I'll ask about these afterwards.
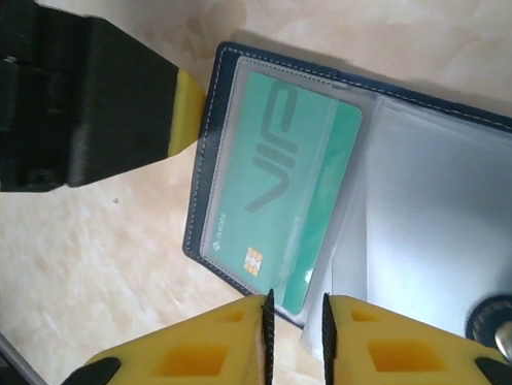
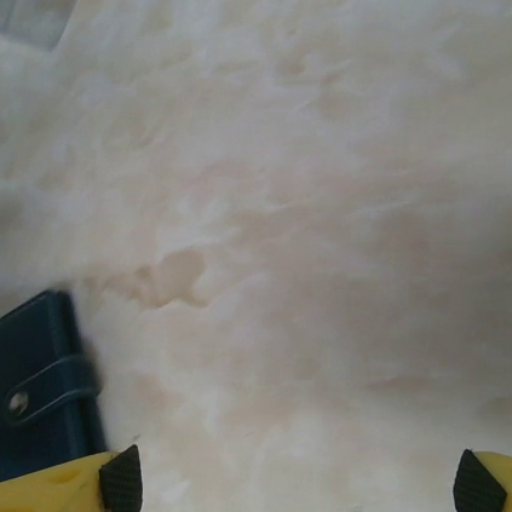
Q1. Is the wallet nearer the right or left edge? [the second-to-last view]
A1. Right

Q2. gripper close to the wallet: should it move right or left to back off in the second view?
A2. Right

